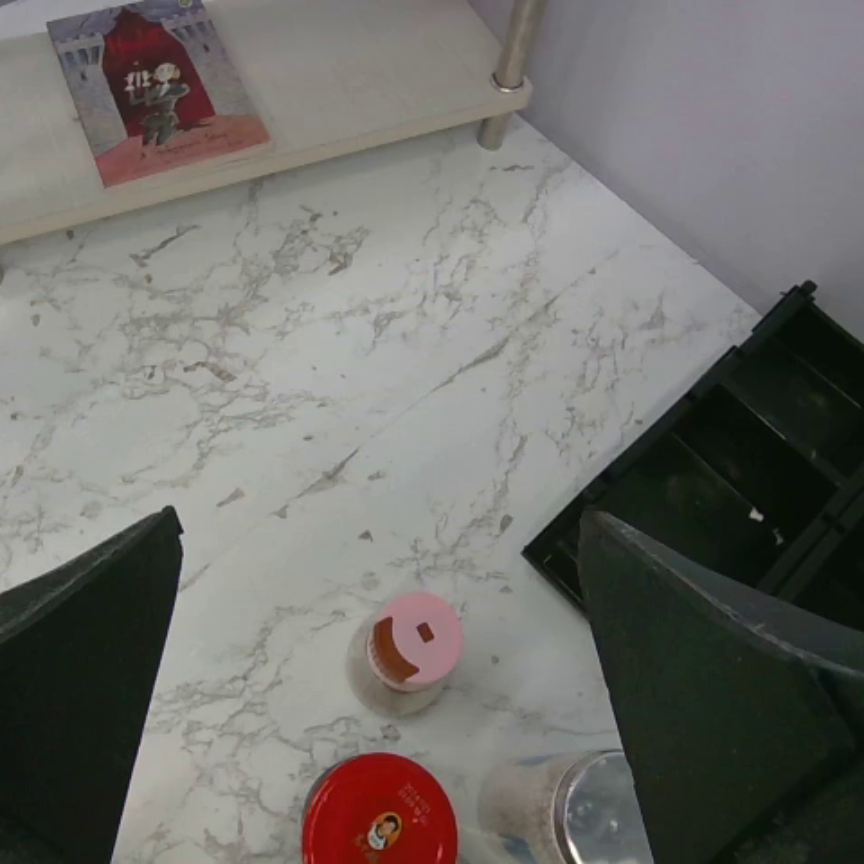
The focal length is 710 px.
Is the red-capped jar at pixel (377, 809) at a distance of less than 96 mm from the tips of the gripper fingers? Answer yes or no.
No
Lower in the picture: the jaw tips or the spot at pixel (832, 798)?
The spot at pixel (832, 798)
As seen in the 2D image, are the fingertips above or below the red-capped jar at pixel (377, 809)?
Above
